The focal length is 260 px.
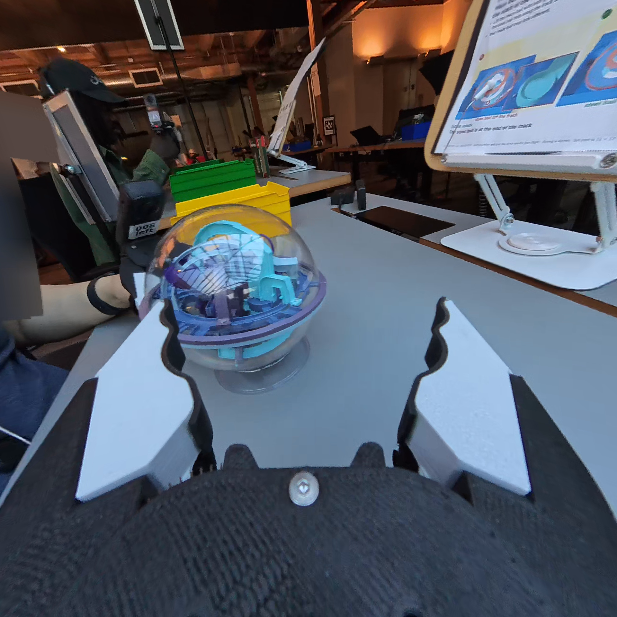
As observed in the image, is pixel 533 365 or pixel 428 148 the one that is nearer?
pixel 533 365

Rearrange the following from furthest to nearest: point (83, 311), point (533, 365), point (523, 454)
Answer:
point (83, 311) → point (533, 365) → point (523, 454)

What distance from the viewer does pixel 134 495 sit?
0.173 feet

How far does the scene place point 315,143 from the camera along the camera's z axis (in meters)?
4.523

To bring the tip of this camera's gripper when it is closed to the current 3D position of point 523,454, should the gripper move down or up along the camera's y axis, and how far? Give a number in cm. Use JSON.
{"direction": "down", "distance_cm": 4.7}

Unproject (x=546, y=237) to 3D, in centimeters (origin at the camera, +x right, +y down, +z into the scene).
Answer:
(37.3, -11.0, 40.5)

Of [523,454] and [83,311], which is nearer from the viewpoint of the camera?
[523,454]

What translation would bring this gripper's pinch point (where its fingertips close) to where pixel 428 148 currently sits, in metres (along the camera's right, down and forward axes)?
(0.203, -0.255, 0.281)

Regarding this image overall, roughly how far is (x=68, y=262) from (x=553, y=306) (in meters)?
1.621

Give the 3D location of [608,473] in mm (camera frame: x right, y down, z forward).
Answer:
(189, 104, 163)

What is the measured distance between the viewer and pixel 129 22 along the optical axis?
3607 mm

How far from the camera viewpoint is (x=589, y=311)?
27.6cm

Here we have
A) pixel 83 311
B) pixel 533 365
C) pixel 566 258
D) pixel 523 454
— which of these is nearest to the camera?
pixel 523 454

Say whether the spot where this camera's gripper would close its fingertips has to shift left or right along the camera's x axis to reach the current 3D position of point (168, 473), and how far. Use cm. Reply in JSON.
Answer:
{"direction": "left", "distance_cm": 3.2}

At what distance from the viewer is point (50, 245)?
1.110 m

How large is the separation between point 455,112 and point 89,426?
52.6cm

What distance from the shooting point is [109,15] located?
3.512 metres

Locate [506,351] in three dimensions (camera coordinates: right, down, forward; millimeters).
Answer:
(193, 42, 252)

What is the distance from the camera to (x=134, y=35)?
3.692 metres

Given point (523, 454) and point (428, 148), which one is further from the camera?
point (428, 148)

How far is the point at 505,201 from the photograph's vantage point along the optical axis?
2.142m

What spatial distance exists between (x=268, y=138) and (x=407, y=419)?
591.5cm

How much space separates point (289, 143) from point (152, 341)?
496.1cm

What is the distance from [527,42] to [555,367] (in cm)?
37.0

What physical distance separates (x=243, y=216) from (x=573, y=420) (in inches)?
11.87

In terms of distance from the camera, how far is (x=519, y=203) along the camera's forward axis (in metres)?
2.089

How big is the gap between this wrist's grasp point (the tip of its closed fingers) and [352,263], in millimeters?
332
